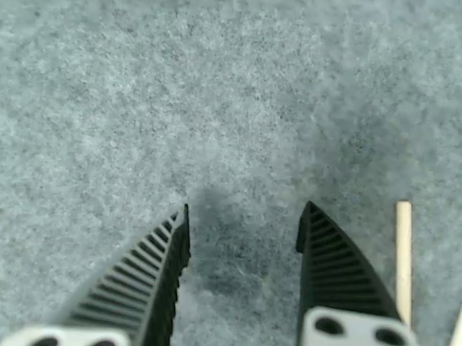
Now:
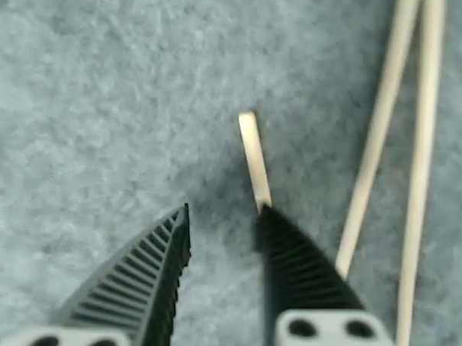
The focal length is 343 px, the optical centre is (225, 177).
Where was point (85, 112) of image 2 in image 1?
[281, 177]
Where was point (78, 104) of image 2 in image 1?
[278, 170]
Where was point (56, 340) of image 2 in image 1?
on the gripper
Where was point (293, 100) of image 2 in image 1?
[434, 197]
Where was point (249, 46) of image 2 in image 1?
[409, 152]
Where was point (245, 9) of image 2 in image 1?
[411, 127]
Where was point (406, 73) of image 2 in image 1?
out of view
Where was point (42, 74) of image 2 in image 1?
[260, 144]
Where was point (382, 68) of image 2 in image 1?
out of view
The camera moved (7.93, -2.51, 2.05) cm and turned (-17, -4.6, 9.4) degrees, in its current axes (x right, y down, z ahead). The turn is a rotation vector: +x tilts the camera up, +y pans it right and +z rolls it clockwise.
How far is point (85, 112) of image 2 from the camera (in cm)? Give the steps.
Same point in image 1: (281, 177)
Lens distortion: small
Without the rotation = (281, 177) rotated by (17, 4.6, -9.4) degrees = (304, 59)
Shift in x = 304 - 85 = 219 px
Pixels from centre = 304 - 225 = 79 px
Depth = (focal length * move right - pixels from centre * move ahead) / shift = (343 * 7.93 - 79 * 2.05) / 219 = (2719.99 - 161.95) / 219 = 2558.04 / 219 = 11.7 cm
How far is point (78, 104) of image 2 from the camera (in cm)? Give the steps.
Same point in image 1: (278, 170)
Lens distortion: small
Without the rotation = (278, 170) rotated by (17, 4.6, -9.4) degrees = (300, 52)
Shift in x = 300 - 78 = 222 px
Pixels from centre = 300 - 225 = 75 px
Depth = (focal length * move right - pixels from centre * move ahead) / shift = (343 * 7.93 - 75 * 2.05) / 222 = (2719.99 - 153.75) / 222 = 2566.24 / 222 = 11.6 cm
